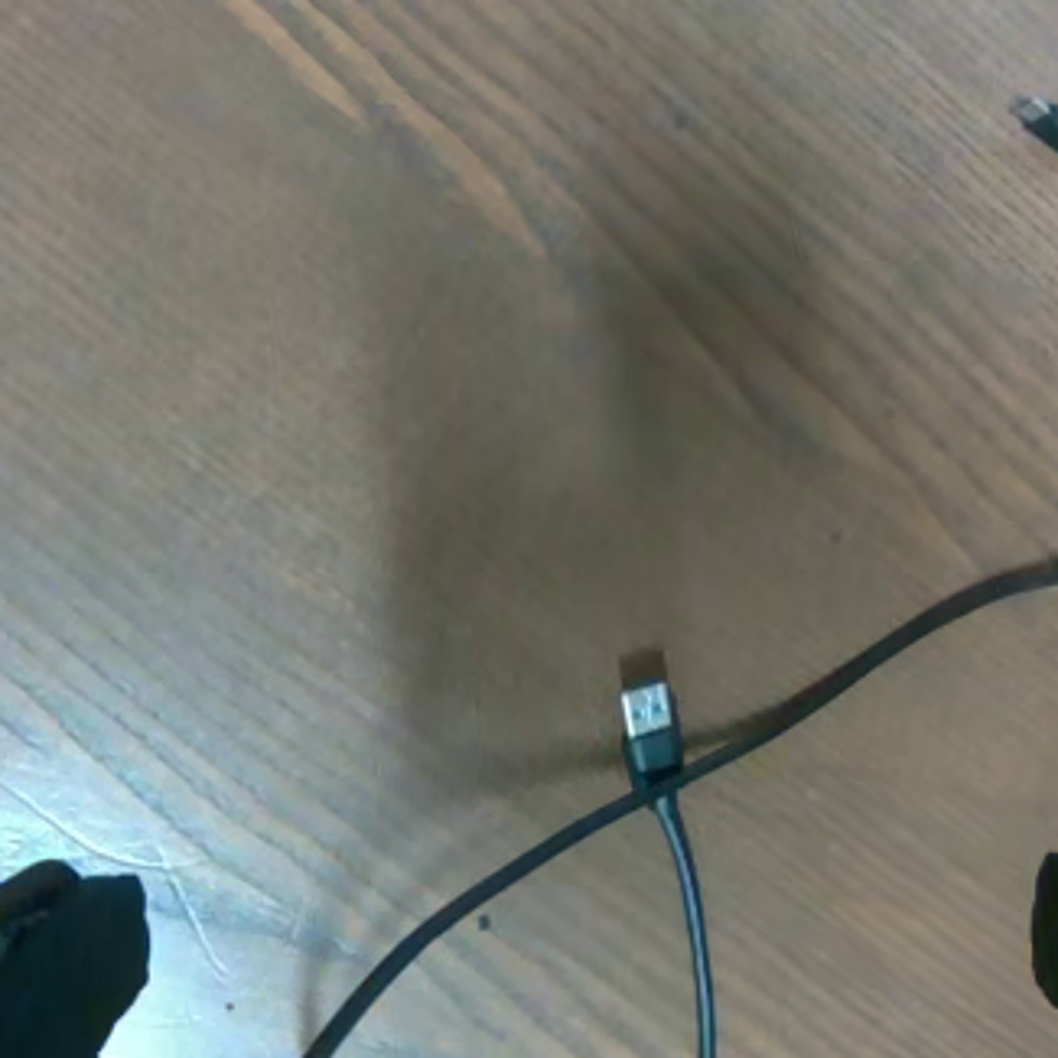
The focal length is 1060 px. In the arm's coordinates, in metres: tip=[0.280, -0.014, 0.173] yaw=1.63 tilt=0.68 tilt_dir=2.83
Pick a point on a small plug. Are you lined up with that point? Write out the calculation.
Small plug: pixel (1046, 122)
Where the gripper would land if lowered vertically: (382, 780)
Gap right in the image ≈ 0.209 m
Gap up in the image ≈ 0.214 m
Image right, in the arm's axes = (cos(yaw), sin(yaw)) = (cos(1.63), sin(1.63)) = (-0.059, 0.998)
Image up, in the arm's axes = (-sin(yaw), cos(yaw)) = (-0.998, -0.059)
Move = gap right × image right + gap up × image up = 0.209 × (-0.059, 0.998) + 0.214 × (-0.998, -0.059) = (-0.226, 0.196) m
Goal = tip + move = (0.280, -0.014) + (-0.226, 0.196) = (0.054, 0.182) m
Distance to move = √((-0.226)² + 0.196²) = 0.299 m
Lined up (within 0.02 m)? 0.299 ≥ 0.02, so no
